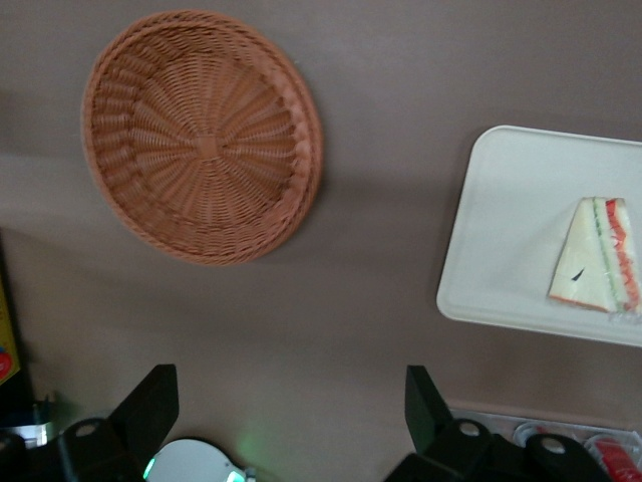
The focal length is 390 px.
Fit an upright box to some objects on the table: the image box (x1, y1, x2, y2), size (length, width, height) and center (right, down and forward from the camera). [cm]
brown wicker basket: [83, 11, 322, 265]; [28.2, 27.8, 5.2]; [-13.9, -11.6, 48.3] cm

